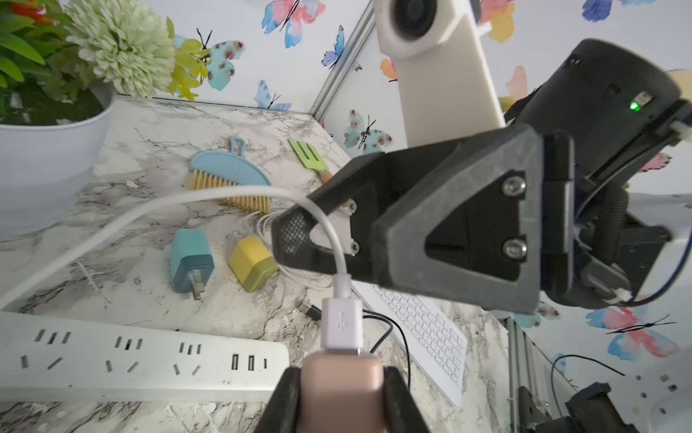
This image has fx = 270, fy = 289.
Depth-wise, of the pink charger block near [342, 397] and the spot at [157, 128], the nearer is the pink charger block near [342, 397].
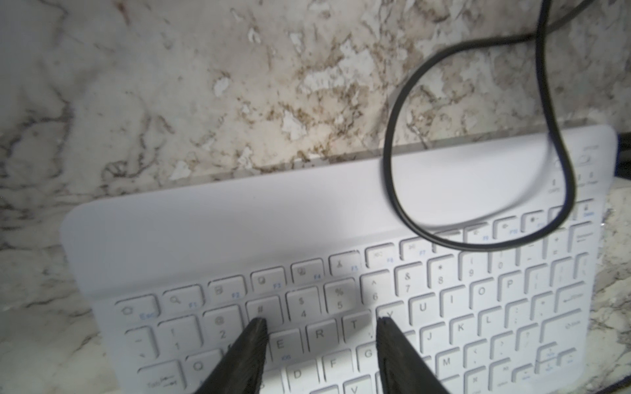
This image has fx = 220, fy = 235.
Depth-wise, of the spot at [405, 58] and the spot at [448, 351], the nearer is the spot at [405, 58].
